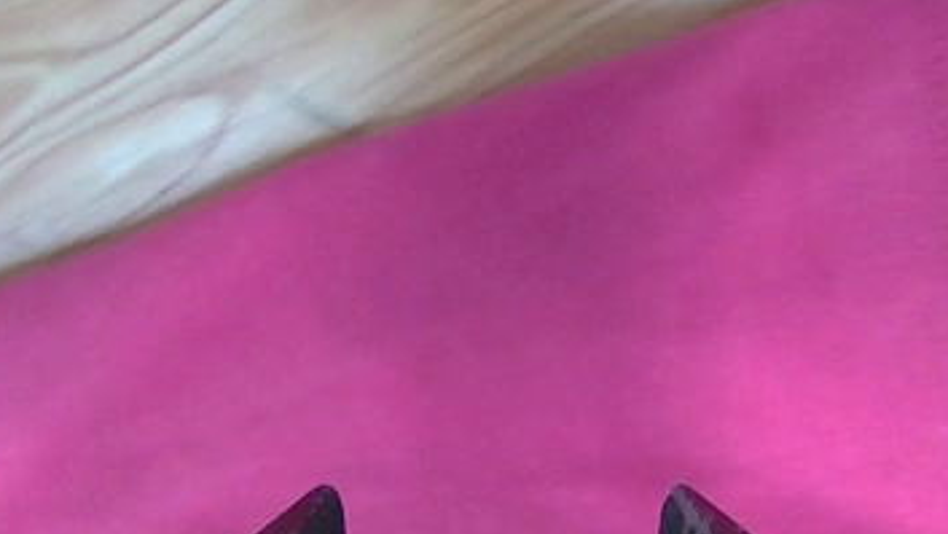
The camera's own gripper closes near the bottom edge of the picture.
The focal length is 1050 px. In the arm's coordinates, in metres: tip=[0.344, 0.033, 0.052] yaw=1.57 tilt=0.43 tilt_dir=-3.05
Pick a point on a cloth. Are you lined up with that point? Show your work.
Cloth: at (801, 261)
Spot straight below the gripper: (514, 414)
Gap right in the image ≈ 0.046 m
Gap up in the image ≈ 0.029 m
Image right, in the arm's axes = (cos(yaw), sin(yaw)) = (cos(1.57), sin(1.57)) = (0.001, 1.000)
Image up, in the arm's axes = (-sin(yaw), cos(yaw)) = (-1.000, 0.001)
Move = gap right × image right + gap up × image up = 0.046 × (0.001, 1.000) + 0.029 × (-1.000, 0.001) = (-0.029, 0.046) m
Target = tip + move = (0.344, 0.033) + (-0.029, 0.046) = (0.315, 0.079) m
Length of the move = √((-0.029)² + 0.046²) = 0.054 m
Lined up (within 0.02 m)? 0.054 ≥ 0.02, so no
